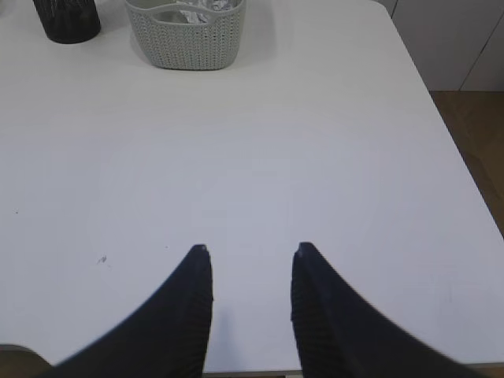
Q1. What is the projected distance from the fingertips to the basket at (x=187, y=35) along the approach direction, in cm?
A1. 41.4 centimeters.

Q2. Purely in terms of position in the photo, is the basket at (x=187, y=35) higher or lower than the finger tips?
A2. Higher.

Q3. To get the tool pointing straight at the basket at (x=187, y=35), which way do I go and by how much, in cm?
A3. Left 6.9 centimeters / up 3.0 centimeters.

